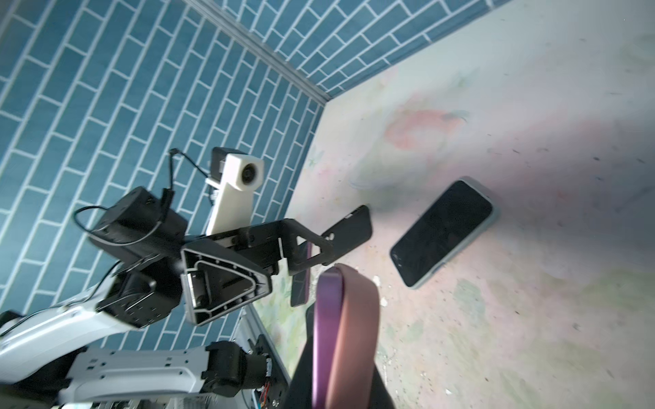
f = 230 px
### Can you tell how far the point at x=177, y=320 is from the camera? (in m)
0.707

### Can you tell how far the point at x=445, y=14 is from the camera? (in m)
0.449

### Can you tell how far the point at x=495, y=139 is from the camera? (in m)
0.305

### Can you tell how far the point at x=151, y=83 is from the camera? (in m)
0.612

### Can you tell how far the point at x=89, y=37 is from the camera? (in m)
0.544

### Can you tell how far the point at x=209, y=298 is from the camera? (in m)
0.172

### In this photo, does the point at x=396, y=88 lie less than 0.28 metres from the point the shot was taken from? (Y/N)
N

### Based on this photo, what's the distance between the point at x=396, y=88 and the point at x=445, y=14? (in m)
0.143

